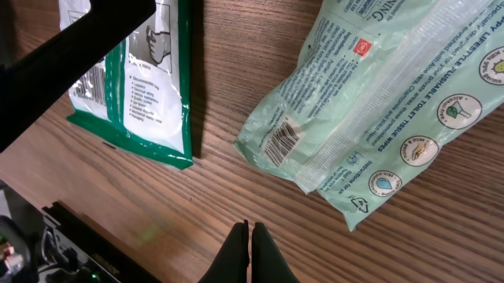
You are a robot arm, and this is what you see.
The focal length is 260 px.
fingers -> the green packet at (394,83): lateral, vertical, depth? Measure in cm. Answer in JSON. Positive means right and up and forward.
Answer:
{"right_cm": 5.6, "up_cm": 5.1, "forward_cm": 2.6}
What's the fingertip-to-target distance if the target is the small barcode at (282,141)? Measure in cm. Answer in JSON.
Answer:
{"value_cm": 5.2}
